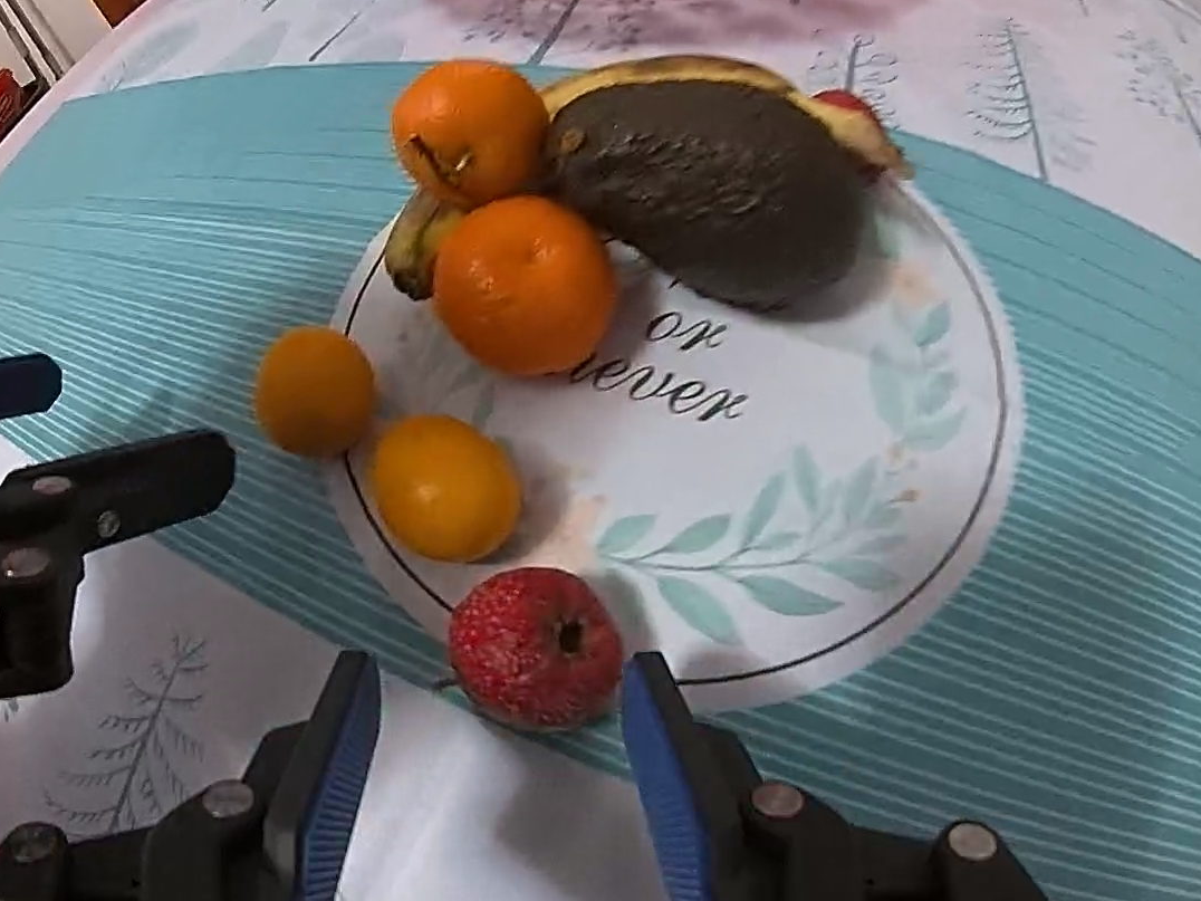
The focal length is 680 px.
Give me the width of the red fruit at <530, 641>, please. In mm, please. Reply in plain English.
Maybe 35 mm.

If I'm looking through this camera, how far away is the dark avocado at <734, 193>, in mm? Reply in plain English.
About 133 mm from the camera.

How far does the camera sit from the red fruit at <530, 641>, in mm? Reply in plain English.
Maybe 125 mm.

